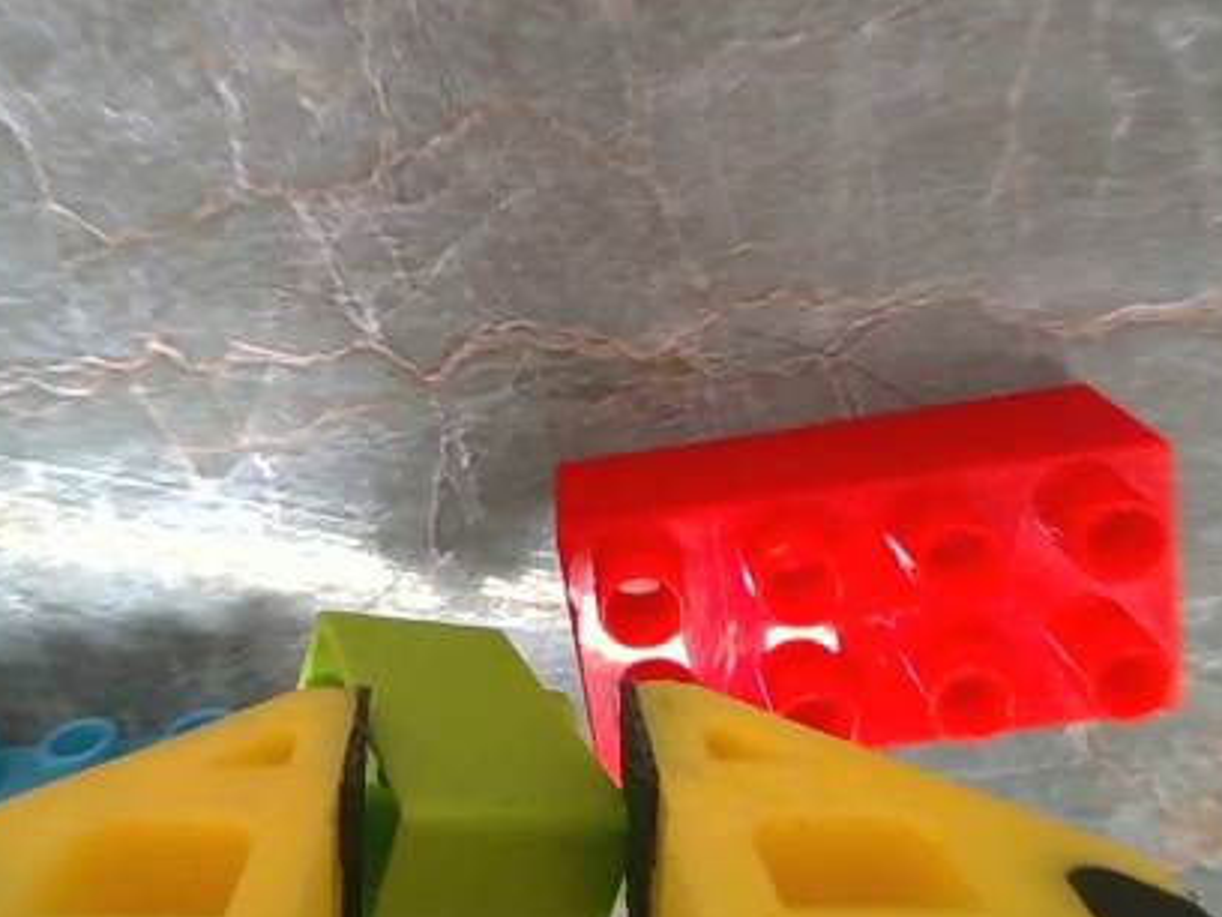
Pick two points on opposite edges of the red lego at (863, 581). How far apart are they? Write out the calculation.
Actual span ≈ 6.2 cm
Endpoints: (569, 616), (1176, 544)
Apparent span = √((1176 − 569)² + (616 − 544)²) = 611 px
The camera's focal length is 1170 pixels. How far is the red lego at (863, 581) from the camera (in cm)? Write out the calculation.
Depth = focal length × actual span ÷ apparent span = 1170 × 6.2 ÷ 611 = 11.9 cm
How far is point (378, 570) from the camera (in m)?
0.15
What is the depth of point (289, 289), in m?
0.14
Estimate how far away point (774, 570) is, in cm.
12.3
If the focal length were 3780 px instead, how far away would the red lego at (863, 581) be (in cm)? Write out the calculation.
Depth = focal length × actual span ÷ apparent span = 3780 × 6.2 ÷ 611 = 38.4 cm
